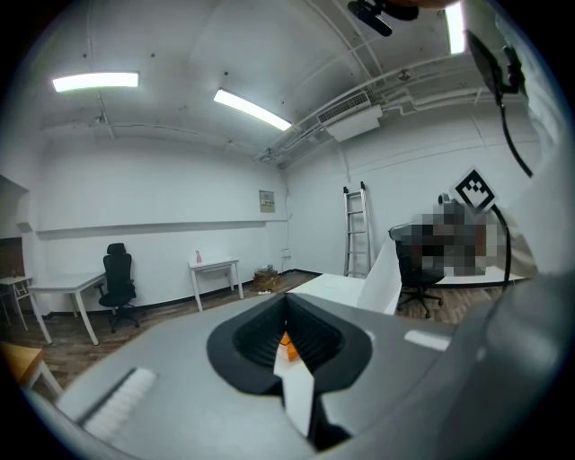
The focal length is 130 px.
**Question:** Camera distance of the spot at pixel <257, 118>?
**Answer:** Approx. 1.86 m.

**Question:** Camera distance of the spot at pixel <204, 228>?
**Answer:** Approx. 2.15 m.

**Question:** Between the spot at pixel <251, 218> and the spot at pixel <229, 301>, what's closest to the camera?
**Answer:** The spot at pixel <229, 301>.

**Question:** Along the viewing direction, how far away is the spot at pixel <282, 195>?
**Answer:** Approx. 3.29 m.

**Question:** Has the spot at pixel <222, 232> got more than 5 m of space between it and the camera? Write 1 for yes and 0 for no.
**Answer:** 0

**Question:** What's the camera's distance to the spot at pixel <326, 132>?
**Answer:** Approx. 2.30 m.

